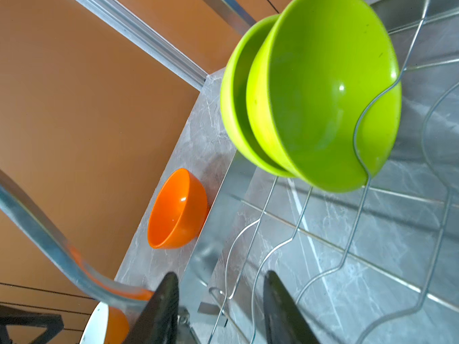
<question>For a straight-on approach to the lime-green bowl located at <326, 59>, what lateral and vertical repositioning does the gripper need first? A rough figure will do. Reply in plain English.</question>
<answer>8 centimetres right and 7 centimetres up to line up with the lime-green bowl located at <326, 59>.</answer>
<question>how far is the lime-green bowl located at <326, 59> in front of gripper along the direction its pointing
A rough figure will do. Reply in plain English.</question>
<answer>Something like 12 centimetres.</answer>
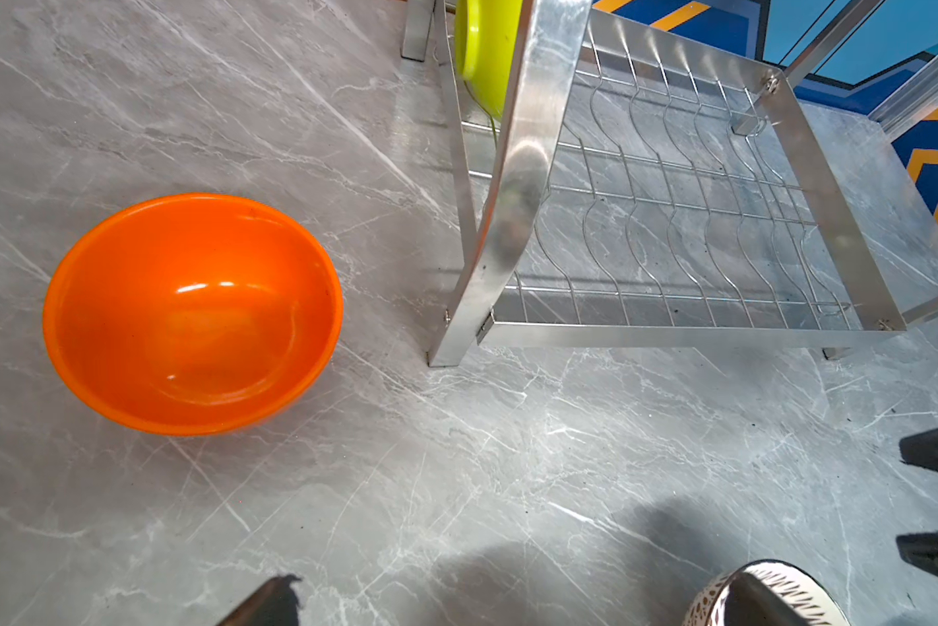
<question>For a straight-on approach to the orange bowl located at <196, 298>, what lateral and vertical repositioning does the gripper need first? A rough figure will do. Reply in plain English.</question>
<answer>16 centimetres left and 1 centimetre up to line up with the orange bowl.</answer>
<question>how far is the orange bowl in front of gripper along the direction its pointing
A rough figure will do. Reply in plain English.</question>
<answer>Something like 15 centimetres.</answer>
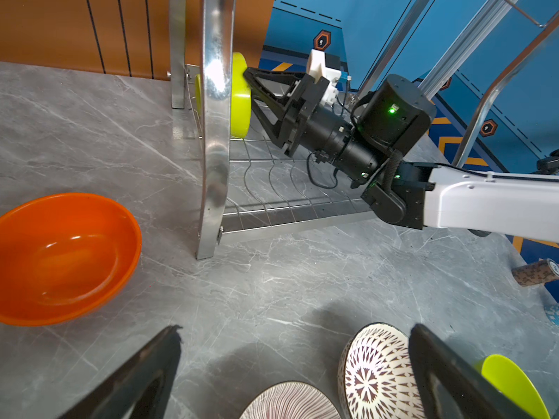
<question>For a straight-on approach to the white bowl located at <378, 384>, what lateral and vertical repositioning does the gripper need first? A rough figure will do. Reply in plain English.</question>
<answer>10 centimetres right and 22 centimetres down to line up with the white bowl located at <378, 384>.</answer>
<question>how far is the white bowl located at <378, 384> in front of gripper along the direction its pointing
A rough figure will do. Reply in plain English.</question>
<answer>Something like 10 centimetres.</answer>
